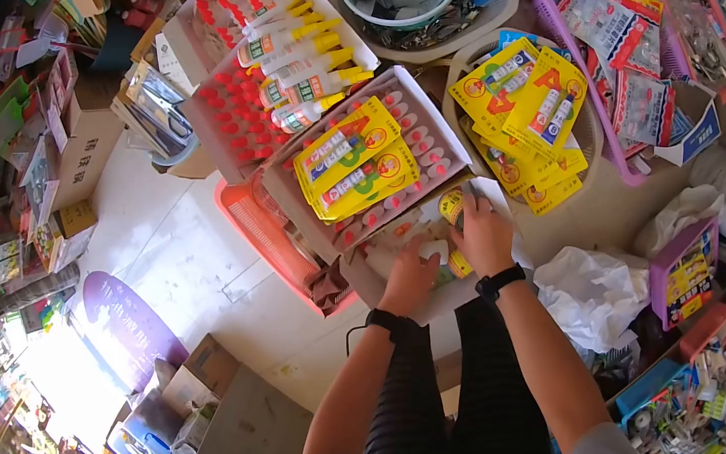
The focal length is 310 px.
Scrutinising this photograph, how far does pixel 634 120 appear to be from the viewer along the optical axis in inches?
15.01

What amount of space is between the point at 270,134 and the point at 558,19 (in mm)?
507

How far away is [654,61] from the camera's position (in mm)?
327

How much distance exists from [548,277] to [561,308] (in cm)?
14.9

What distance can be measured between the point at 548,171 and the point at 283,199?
1.360 feet

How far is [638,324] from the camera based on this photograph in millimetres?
931

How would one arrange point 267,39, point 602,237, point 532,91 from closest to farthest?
point 267,39, point 532,91, point 602,237

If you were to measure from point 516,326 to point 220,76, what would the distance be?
566mm

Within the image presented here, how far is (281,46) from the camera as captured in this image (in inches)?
13.31

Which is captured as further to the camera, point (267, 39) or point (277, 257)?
point (277, 257)

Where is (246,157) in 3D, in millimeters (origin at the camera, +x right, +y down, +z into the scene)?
(-189, -110, 469)

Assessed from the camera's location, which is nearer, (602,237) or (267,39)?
(267,39)

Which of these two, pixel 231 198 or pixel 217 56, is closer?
pixel 217 56

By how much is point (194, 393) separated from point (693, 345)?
80.81 inches

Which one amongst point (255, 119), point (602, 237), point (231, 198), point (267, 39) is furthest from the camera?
point (602, 237)

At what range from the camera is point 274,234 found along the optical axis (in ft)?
2.69

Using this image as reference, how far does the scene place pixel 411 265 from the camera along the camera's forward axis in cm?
44.0

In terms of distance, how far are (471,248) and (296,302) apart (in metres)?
1.01

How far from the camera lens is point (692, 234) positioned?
0.67m

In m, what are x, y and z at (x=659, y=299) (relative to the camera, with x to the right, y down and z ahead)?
(1.036, 0.262, 0.711)

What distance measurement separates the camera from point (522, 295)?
0.35m

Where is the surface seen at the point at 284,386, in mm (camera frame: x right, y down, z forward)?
(-401, 737, 1316)

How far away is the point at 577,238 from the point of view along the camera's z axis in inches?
38.54
